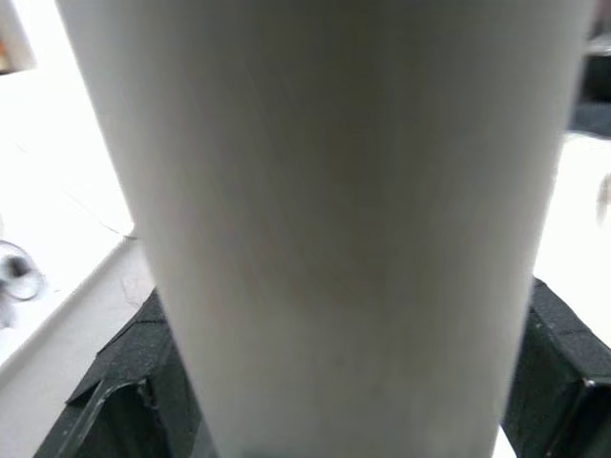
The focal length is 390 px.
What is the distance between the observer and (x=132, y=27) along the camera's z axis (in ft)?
0.137

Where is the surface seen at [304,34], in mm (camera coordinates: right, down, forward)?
(0, -19, 39)

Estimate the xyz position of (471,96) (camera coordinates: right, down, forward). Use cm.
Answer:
(1.8, -1.4, 4.2)

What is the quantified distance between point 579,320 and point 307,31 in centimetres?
6.6

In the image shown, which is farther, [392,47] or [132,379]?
[132,379]

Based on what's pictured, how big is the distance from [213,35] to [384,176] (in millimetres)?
24

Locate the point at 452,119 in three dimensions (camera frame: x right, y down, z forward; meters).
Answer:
(0.016, -0.011, 0.043)

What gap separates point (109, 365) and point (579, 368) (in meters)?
0.074

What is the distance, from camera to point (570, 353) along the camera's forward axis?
0.061 metres

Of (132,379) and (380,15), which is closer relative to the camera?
(380,15)

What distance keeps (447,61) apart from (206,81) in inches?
1.03

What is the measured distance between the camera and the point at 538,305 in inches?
2.75

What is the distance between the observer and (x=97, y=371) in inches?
2.45

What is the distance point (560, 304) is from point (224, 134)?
0.067 metres

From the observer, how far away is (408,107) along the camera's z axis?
0.041 meters

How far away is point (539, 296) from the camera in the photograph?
0.072m

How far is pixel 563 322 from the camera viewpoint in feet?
0.219

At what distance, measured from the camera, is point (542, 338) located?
2.58 inches

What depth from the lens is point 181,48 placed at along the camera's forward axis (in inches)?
1.64
